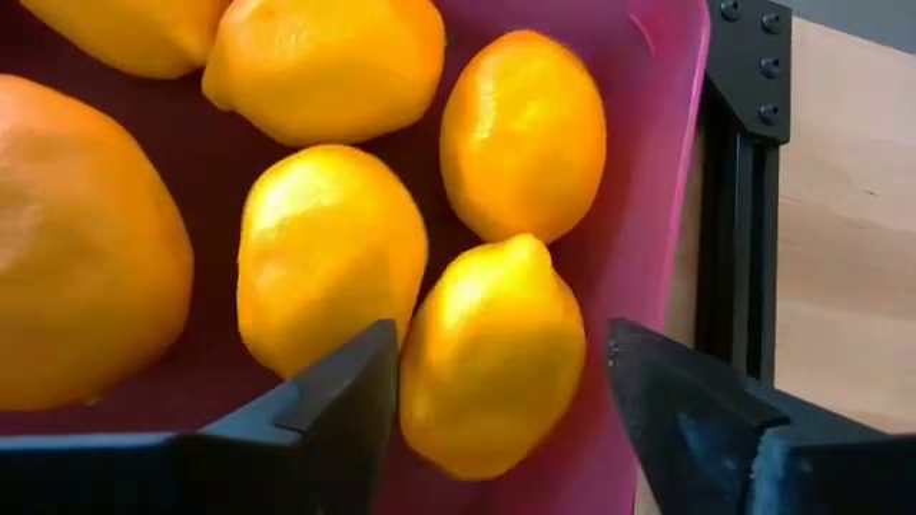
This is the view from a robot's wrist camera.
The horizontal and vertical correction to target the lemon @ x=493, y=356 is 0.4 cm to the left and 0.6 cm down.
